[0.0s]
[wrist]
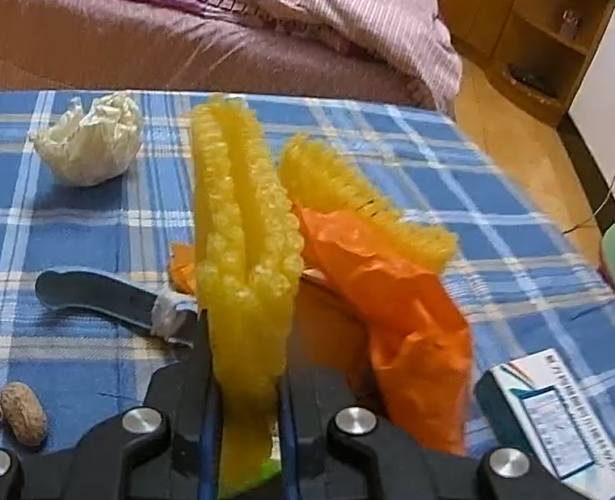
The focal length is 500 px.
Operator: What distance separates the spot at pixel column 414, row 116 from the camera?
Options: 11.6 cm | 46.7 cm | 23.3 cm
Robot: 46.7 cm
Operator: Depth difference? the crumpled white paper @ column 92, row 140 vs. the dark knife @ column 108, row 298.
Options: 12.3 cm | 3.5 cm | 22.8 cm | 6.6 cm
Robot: 3.5 cm
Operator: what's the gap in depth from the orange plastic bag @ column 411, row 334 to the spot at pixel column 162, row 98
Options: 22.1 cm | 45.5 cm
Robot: 22.1 cm
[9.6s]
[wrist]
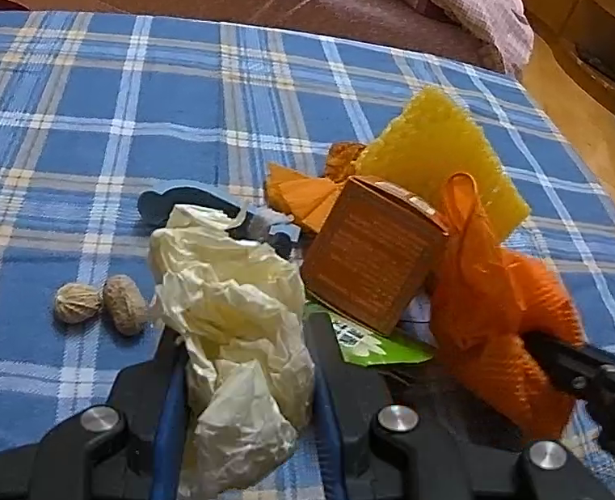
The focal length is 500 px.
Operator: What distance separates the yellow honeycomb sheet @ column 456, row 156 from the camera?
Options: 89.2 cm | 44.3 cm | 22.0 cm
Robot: 22.0 cm
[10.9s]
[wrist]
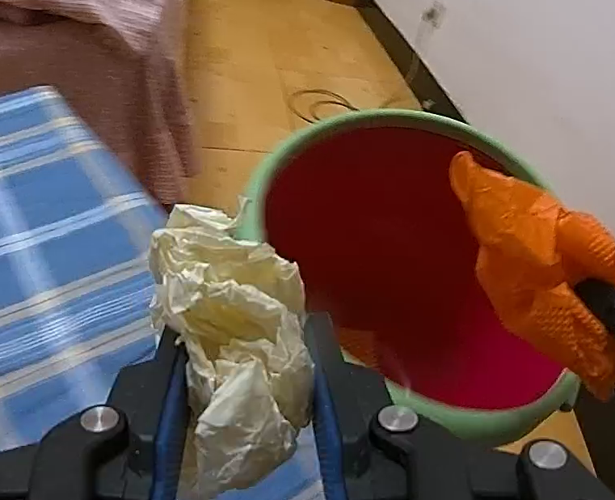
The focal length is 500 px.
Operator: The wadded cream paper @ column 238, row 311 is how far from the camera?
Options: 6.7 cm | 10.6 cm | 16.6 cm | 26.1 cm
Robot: 10.6 cm
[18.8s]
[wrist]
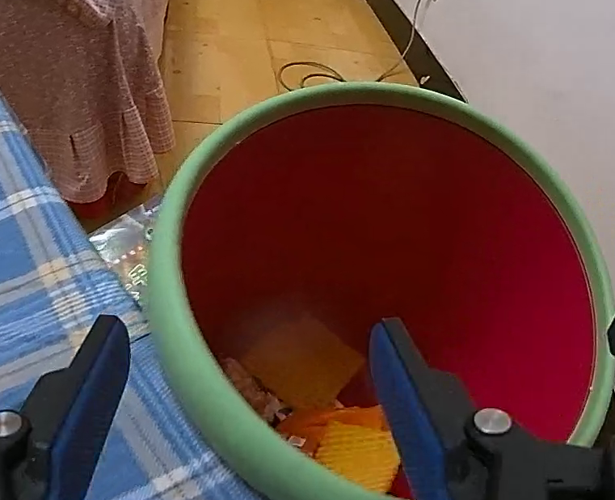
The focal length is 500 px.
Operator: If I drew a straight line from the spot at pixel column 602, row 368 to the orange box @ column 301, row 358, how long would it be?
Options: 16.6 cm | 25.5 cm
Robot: 25.5 cm
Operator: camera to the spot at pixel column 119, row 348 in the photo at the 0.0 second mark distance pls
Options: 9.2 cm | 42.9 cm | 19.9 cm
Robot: 19.9 cm
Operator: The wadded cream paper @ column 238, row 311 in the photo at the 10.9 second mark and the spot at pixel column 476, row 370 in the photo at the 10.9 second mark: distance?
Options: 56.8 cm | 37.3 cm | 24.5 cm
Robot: 37.3 cm
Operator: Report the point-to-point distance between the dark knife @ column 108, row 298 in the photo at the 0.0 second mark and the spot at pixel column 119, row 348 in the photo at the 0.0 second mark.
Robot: 2.3 cm.
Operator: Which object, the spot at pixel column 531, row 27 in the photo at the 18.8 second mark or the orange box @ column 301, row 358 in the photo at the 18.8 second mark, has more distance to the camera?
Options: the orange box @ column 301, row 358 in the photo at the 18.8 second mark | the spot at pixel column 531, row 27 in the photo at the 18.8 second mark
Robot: the spot at pixel column 531, row 27 in the photo at the 18.8 second mark
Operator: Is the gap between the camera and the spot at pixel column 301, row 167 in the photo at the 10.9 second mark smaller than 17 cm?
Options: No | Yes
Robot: No
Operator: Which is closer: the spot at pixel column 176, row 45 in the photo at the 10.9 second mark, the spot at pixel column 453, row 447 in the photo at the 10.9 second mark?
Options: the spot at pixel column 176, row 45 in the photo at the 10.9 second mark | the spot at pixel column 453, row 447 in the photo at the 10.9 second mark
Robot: the spot at pixel column 453, row 447 in the photo at the 10.9 second mark
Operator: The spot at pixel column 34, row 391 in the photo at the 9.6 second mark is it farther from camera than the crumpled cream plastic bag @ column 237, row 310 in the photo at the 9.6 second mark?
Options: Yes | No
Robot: Yes
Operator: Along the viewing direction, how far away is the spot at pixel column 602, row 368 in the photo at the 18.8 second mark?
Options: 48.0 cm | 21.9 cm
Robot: 21.9 cm
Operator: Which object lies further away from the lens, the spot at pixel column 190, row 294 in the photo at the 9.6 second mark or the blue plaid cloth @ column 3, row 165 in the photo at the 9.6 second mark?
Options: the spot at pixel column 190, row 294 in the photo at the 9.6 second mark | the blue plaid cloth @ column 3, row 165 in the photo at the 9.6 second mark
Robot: the blue plaid cloth @ column 3, row 165 in the photo at the 9.6 second mark
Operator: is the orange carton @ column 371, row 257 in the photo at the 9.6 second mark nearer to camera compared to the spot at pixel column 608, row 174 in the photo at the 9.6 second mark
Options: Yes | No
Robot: Yes
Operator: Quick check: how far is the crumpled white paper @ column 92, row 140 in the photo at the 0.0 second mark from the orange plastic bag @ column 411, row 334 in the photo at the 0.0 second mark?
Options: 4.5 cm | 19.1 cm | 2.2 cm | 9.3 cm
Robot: 19.1 cm
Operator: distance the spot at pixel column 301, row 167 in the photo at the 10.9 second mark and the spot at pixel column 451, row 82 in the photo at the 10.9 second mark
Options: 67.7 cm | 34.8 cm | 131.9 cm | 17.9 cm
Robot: 131.9 cm
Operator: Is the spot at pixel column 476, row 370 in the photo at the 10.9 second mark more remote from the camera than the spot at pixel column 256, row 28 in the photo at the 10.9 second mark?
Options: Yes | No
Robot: No
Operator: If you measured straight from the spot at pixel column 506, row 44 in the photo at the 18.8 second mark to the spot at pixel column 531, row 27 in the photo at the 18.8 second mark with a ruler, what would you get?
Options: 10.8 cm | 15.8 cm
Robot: 10.8 cm
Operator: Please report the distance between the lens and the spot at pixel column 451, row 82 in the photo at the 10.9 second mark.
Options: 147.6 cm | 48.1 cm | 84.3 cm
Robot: 147.6 cm
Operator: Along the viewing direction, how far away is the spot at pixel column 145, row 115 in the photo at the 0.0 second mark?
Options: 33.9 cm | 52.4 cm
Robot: 33.9 cm
